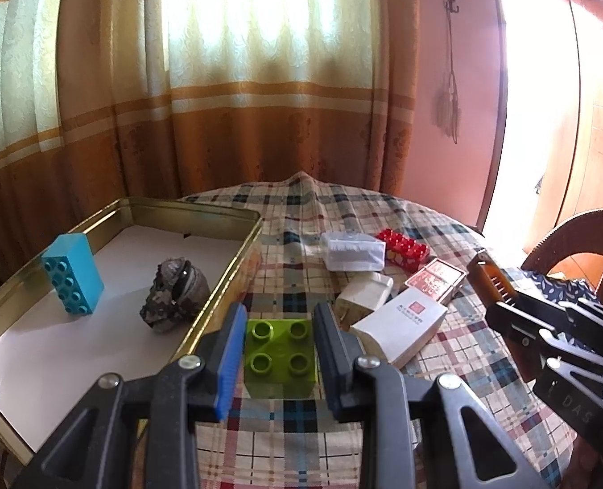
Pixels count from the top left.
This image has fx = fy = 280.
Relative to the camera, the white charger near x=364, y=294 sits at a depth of twenty-two centimetres.
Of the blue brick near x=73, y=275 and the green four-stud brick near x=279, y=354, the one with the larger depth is the blue brick.
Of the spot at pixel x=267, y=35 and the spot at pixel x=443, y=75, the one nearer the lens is the spot at pixel x=267, y=35.
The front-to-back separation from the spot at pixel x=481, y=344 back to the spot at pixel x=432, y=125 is fifty-seven centimetres.
